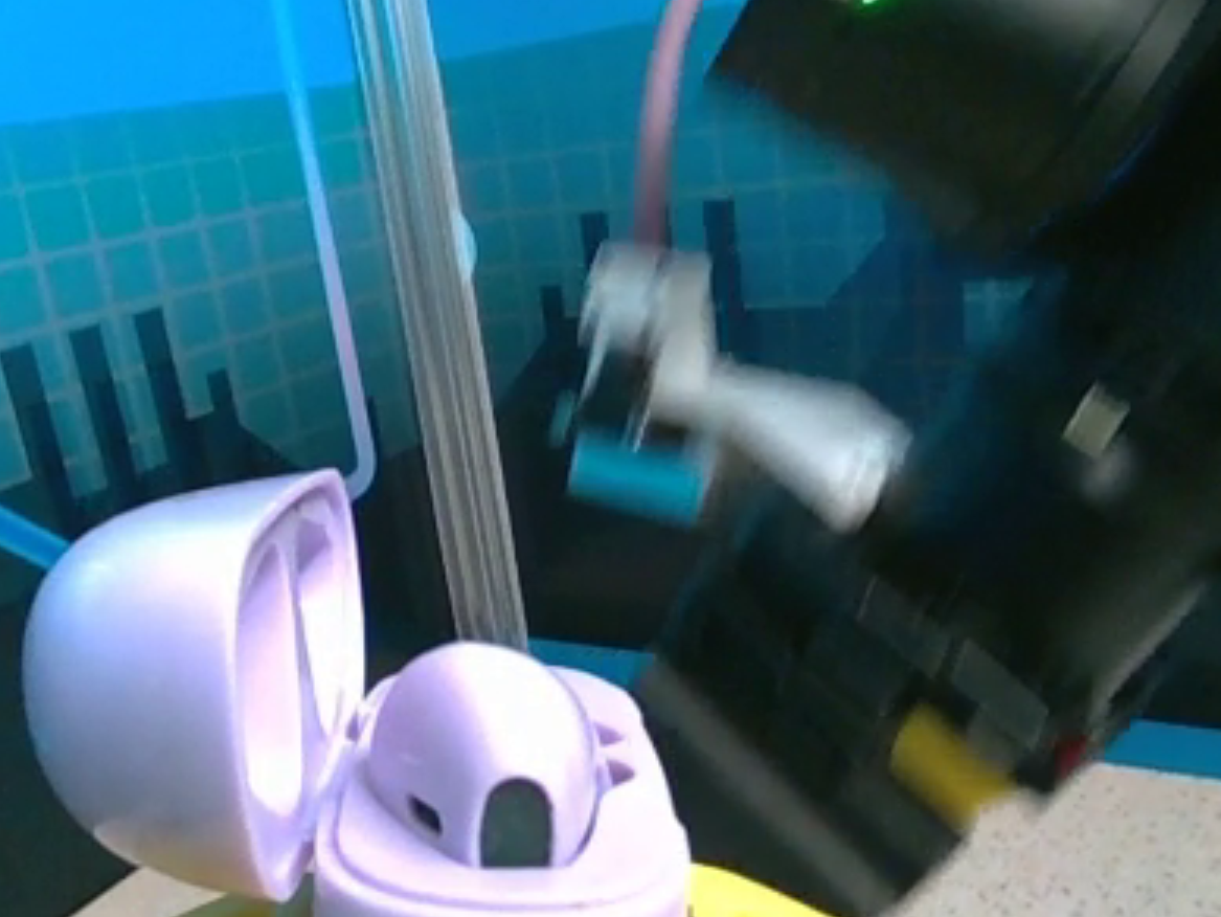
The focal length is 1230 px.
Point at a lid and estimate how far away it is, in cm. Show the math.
Position in the image: (196, 642)
Opposite edges: (194, 494), (194, 884)
Size in pixels = 884 - 494 = 390 px
True size ≈ 2.4 cm
Distance from the camera = focal length × true size / size in pixels = 1230 × 2.4 / 390 = 7.6 cm
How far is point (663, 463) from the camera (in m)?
0.265
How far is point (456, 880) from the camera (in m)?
0.061
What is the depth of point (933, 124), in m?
0.180
